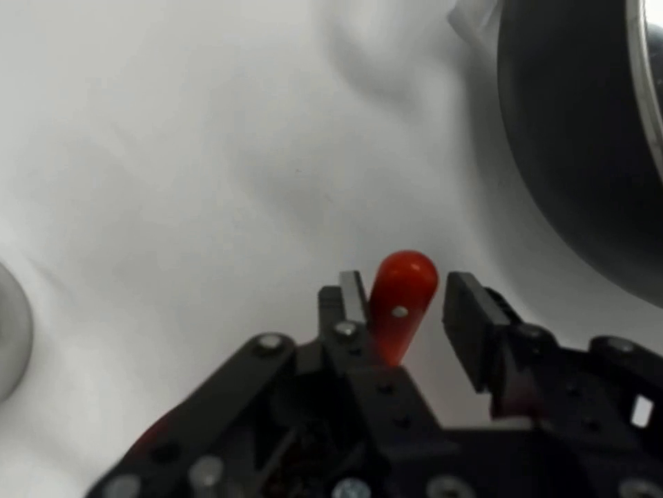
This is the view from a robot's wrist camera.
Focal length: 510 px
How far from the camera would you say the red handle near (x=404, y=276) is?
(A) 8 cm (B) 34 cm (C) 4 cm (D) 17 cm
Answer: (D)
The point at (x=273, y=75) is how far from the camera?
(A) 48 cm (B) 24 cm (C) 6 cm (D) 12 cm
Answer: (B)
Is the distance from the camera to the point at (x=509, y=337) smaller than the distance from the camera to the point at (x=428, y=171)?
(A) No (B) Yes
Answer: (B)
Let me know the depth of the point at (x=431, y=362).
(A) 26 cm (B) 16 cm (C) 40 cm (D) 10 cm
Answer: (A)
Quick one: depth of the point at (x=207, y=463)?
(A) 17 cm (B) 8 cm
Answer: (B)
